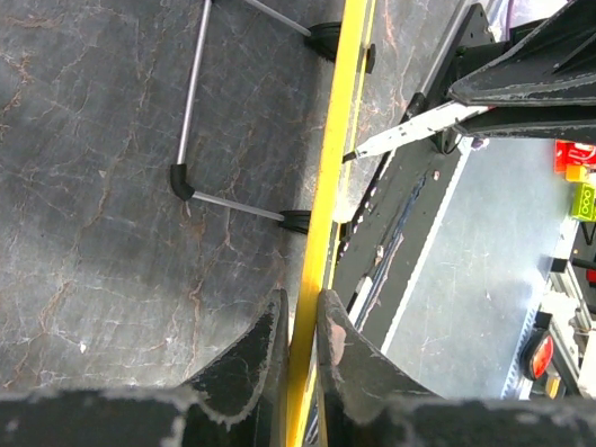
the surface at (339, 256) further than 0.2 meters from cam yes
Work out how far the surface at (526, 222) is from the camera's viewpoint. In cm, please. approximately 77.7 centimeters
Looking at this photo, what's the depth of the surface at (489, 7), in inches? approximately 25.0 inches
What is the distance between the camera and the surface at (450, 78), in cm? approximately 56.6 centimeters
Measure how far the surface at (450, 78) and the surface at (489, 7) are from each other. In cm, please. approximately 15.1 centimeters
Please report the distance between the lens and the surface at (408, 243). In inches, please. approximately 21.1 inches
